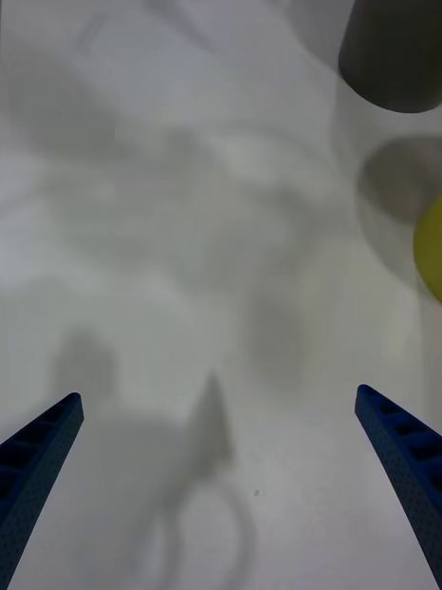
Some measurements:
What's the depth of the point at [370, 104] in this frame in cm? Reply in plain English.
Approximately 49.3cm.
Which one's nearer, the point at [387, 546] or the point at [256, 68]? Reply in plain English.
The nearer one is the point at [387, 546].
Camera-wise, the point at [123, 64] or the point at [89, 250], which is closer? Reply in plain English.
I'd say the point at [89, 250].
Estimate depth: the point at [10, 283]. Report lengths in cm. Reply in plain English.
Approximately 32.9cm.
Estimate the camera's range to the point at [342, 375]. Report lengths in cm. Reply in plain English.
Approximately 34.0cm.
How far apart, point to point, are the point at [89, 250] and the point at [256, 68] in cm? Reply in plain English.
The distance is about 33.5cm.
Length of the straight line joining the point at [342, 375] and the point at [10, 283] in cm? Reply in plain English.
Somewhere around 31.0cm.
